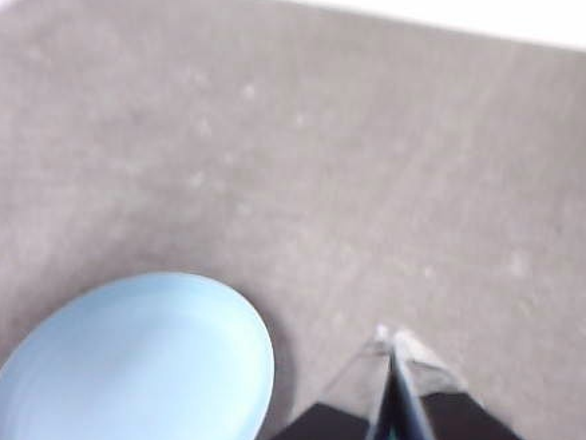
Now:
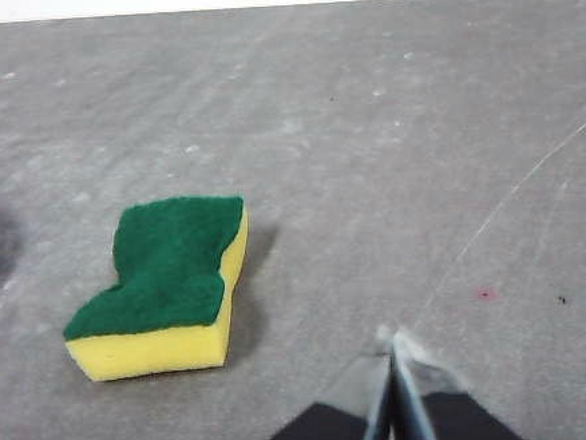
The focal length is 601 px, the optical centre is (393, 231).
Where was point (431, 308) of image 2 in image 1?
out of view
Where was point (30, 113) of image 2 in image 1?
[277, 166]
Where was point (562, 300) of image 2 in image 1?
out of view
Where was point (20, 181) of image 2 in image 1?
[283, 276]
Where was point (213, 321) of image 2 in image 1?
out of view
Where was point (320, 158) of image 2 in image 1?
[549, 328]
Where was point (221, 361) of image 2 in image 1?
out of view
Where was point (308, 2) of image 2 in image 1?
[534, 38]
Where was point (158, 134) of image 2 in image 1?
[397, 240]
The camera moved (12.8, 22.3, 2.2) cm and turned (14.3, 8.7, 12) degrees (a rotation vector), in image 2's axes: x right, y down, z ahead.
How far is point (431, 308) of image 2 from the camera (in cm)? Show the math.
Same point in image 1: out of view, so can't triangulate
Depth ≈ 29.8 cm
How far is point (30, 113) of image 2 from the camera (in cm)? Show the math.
Same point in image 1: (277, 166)
Lens distortion: small
With the camera's turn undone = (277, 166) rotated by (-14.3, -8.7, -12) degrees = (182, 354)
Disparity in y = 354 - 113 = 241 px
Pixels from centre = 354 - 231 = 123 px
Depth = (focal length * move down - pixels from centre * move ahead) / disparity = (601 * 22.3 - 123 * 2.2) / 241 = (13402.3 - 270.6) / 241 = 13131.7 / 241 = 54.5 cm
